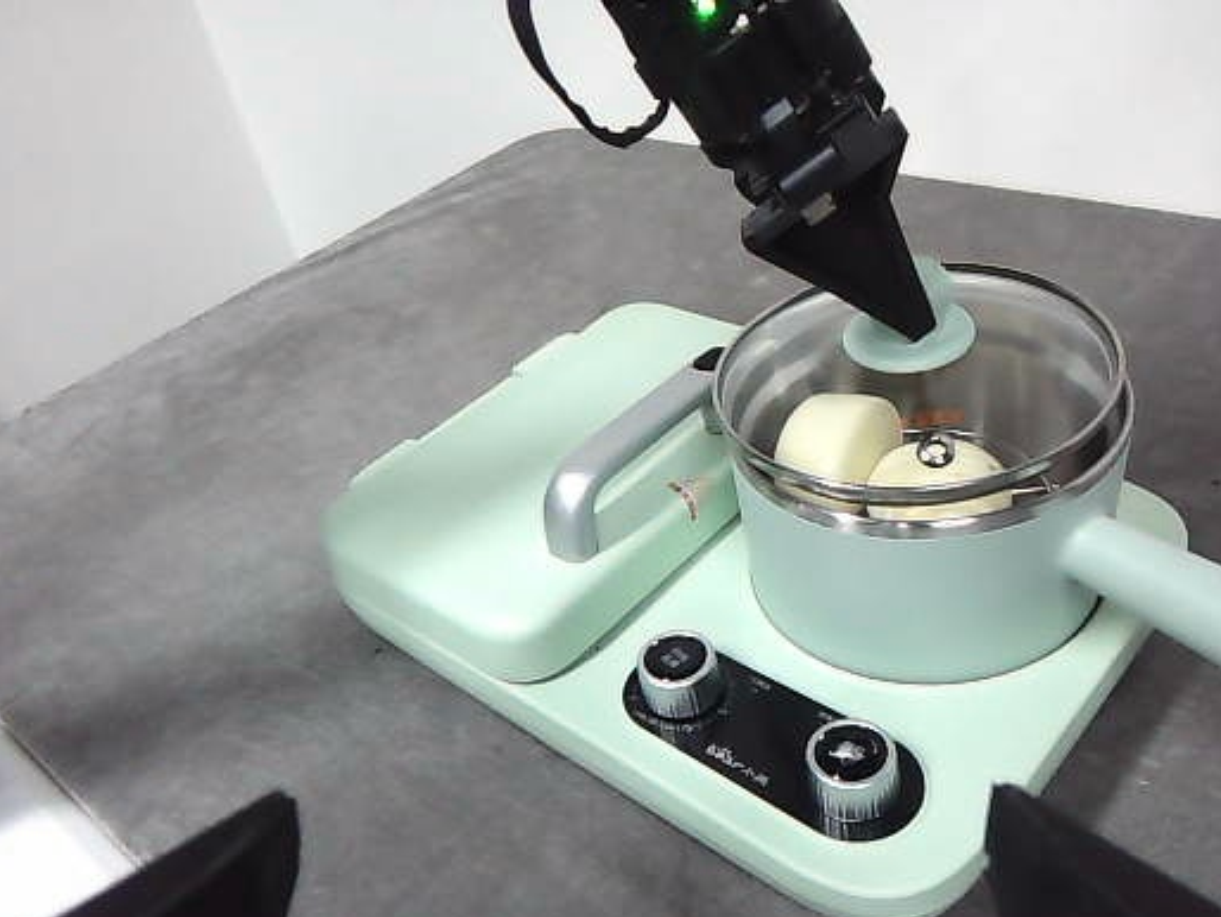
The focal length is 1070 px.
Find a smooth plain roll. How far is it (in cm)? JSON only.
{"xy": [837, 438], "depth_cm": 45.3}
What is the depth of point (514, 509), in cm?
51.0
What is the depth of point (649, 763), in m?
0.428
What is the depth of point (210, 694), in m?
0.578
